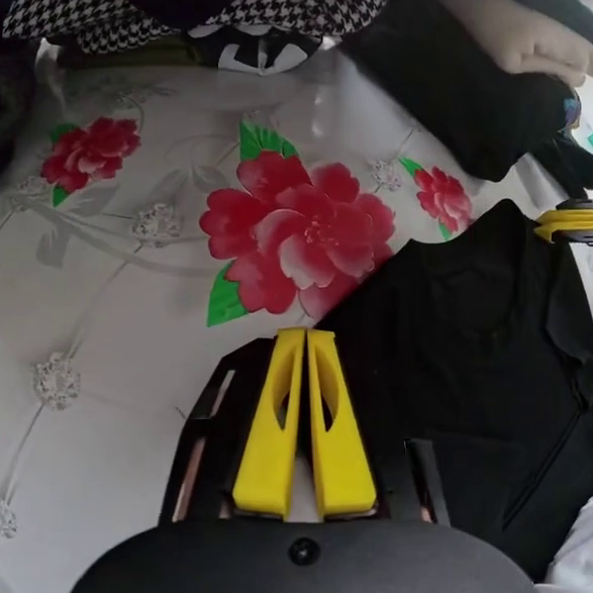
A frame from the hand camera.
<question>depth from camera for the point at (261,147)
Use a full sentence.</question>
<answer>The camera is separated from the point at (261,147) by 21.2 centimeters.</answer>
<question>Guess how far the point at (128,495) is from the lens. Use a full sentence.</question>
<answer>Looking through the camera, the point at (128,495) is about 12.3 centimeters away.</answer>
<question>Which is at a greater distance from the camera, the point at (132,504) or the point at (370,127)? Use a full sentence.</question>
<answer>Of the point at (132,504) and the point at (370,127), the more distant from the viewpoint is the point at (370,127).</answer>
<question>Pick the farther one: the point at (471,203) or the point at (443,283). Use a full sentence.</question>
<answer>Given the point at (471,203) and the point at (443,283), the farther one from the lens is the point at (471,203).</answer>
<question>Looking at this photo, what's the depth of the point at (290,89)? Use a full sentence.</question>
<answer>The camera's distance to the point at (290,89) comes out to 24.3 centimeters.</answer>
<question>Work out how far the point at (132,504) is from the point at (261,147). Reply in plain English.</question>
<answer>Straight-line distance, the point at (132,504) to the point at (261,147): 26.3 centimeters.</answer>
